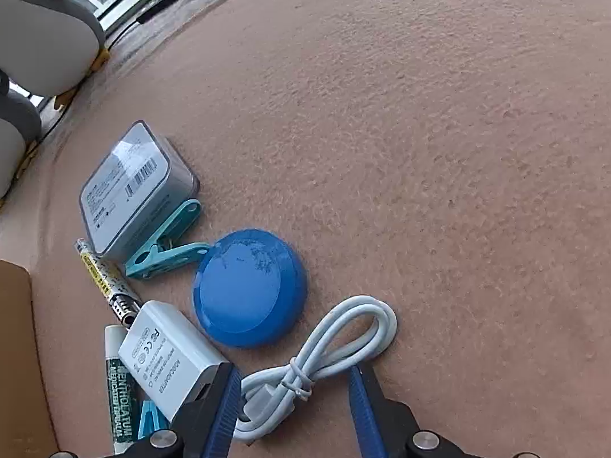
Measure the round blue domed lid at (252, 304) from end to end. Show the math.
True size ≈ 5.0 cm
Endpoints: (237, 230), (261, 346)
Size in the image = √((261 − 237)² + (346 − 230)²) = 118 px
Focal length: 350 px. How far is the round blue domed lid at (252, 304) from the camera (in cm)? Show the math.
Distance = focal length × true size / size in the image = 350 × 5.0 / 118 = 14.8 cm
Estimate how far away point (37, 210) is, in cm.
28.7
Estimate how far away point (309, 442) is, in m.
0.127
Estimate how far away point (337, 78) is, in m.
0.163
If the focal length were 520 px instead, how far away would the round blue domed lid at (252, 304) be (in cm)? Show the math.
Distance = focal length × true size / size in the image = 520 × 5.0 / 118 = 22.0 cm
